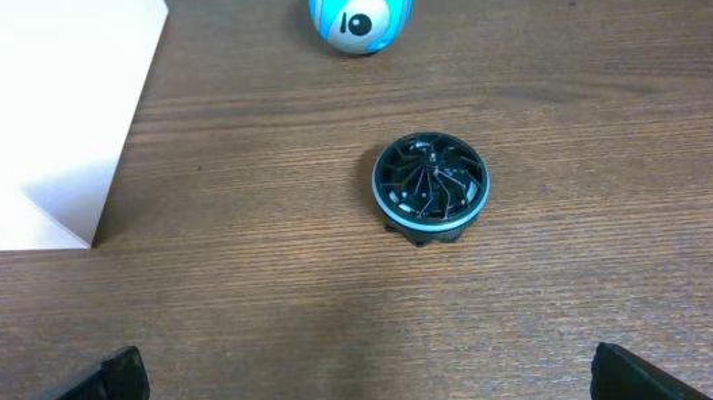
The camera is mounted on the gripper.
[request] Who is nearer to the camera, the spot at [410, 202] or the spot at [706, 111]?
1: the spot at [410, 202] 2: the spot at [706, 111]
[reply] 1
